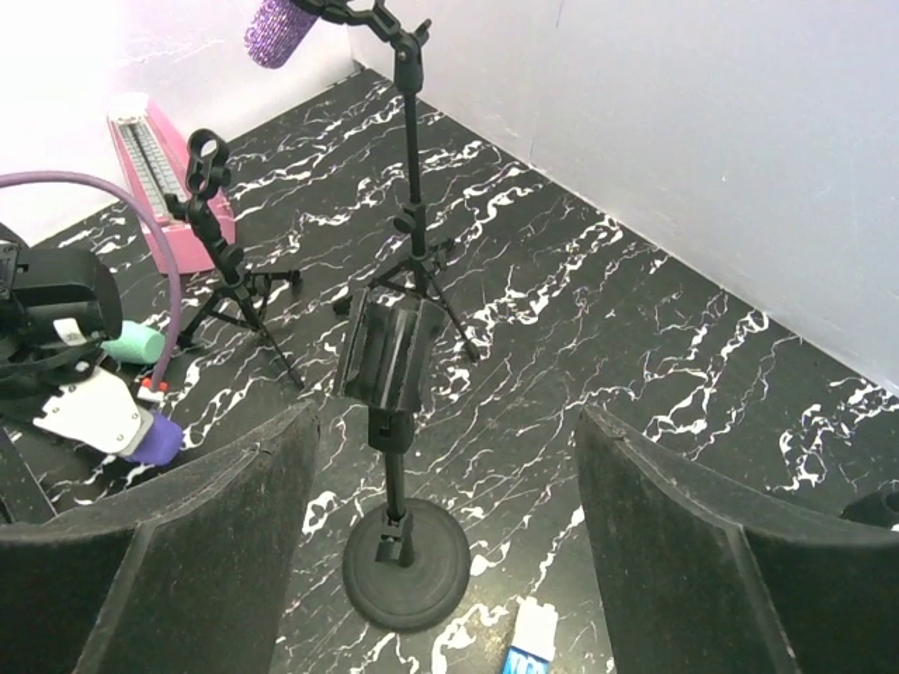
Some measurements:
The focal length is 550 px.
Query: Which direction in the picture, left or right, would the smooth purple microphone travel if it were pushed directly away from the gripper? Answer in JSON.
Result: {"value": "left"}
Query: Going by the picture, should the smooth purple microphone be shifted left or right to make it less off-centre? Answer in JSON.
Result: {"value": "right"}
